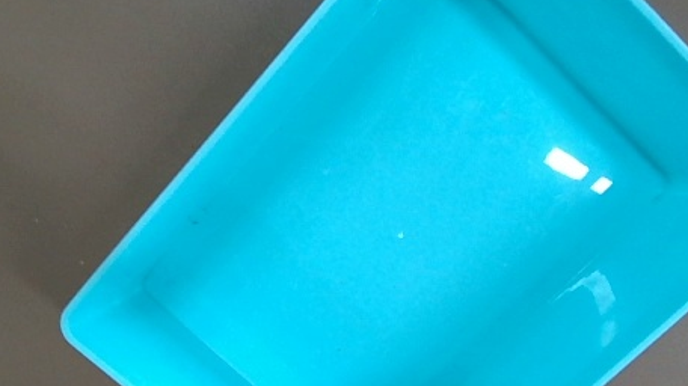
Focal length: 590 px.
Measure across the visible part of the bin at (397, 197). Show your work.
Physical size ~ 23.7 cm
Edges: (259, 80), (611, 378)
Apparent size = sqrt((611 - 259)**2 + (378 - 80)**2) = 461 px
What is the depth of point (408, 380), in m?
0.419
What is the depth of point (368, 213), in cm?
39.5
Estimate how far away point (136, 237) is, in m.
0.306
